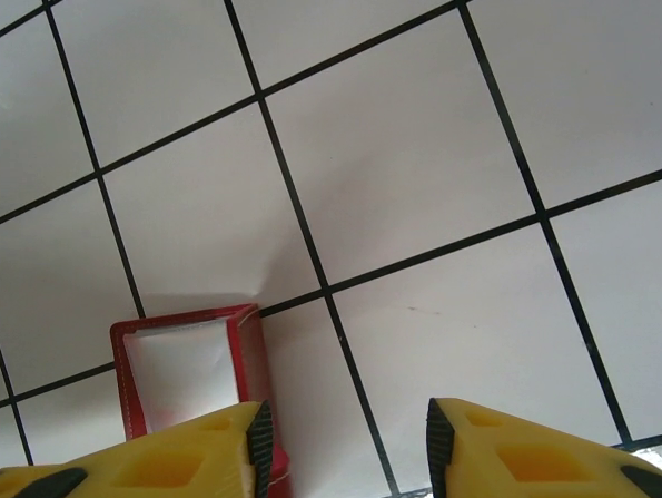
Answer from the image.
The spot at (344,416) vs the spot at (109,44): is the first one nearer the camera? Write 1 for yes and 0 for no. 1
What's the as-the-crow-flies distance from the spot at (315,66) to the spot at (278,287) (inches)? 4.2
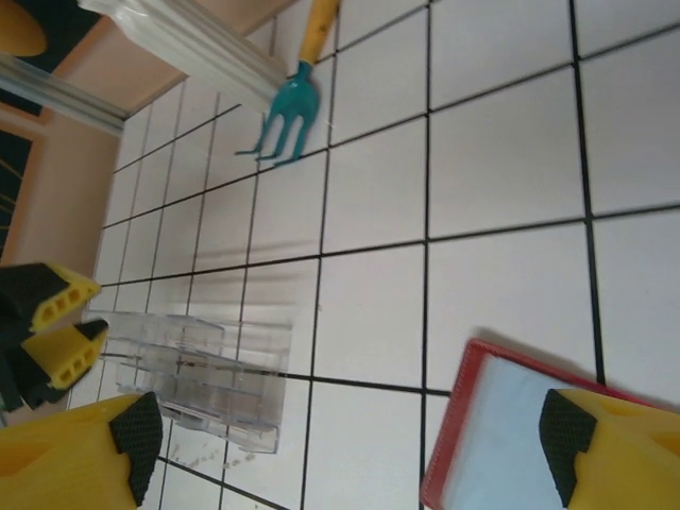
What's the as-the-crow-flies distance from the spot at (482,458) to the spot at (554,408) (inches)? 6.6
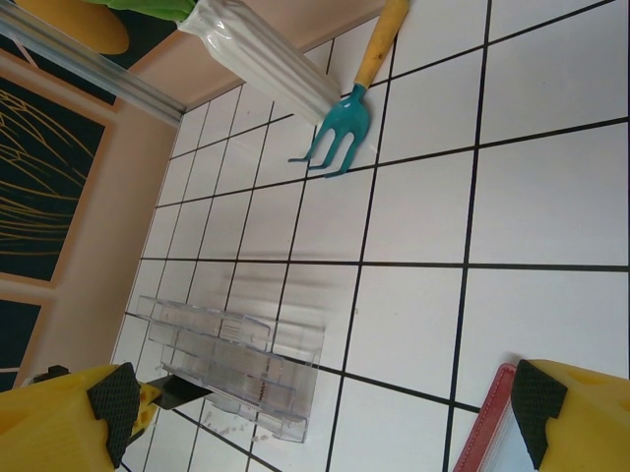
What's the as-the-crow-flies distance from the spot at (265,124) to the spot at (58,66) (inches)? 17.1
